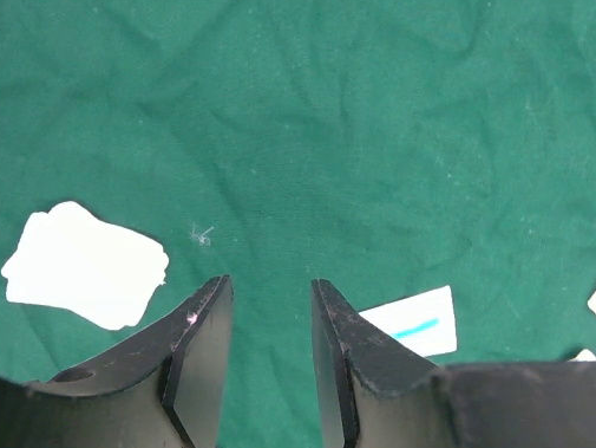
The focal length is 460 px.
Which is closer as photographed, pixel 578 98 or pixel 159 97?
pixel 159 97

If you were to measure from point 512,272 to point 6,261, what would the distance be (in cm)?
30.8

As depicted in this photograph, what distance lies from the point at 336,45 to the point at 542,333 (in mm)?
248

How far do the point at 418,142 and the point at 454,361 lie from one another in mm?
154

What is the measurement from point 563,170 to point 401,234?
4.63 inches

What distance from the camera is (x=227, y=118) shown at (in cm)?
24.4

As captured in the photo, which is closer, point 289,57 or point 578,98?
point 289,57

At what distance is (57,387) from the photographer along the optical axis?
0.063 m

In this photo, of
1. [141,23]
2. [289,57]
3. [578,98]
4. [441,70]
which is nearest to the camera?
[141,23]

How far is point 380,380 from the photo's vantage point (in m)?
0.070

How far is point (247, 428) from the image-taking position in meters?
0.293

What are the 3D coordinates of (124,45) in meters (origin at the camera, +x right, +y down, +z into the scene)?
(-0.085, -0.087, 0.224)

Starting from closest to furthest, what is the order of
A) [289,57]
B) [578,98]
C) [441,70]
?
[289,57], [441,70], [578,98]

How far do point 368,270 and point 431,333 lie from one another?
6.7cm

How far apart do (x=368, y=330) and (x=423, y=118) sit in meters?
0.201

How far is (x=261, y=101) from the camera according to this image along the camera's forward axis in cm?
24.7

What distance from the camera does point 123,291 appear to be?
0.253 m

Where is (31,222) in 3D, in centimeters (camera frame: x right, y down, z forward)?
(-13.7, -0.1, 23.3)

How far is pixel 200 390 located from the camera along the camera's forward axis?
10.6 cm

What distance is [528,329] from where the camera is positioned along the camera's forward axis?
32.9cm

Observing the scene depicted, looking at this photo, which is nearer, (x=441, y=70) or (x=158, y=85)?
(x=158, y=85)

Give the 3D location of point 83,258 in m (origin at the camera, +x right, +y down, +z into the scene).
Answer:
(-0.115, 0.018, 0.243)

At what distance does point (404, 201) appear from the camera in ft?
0.922
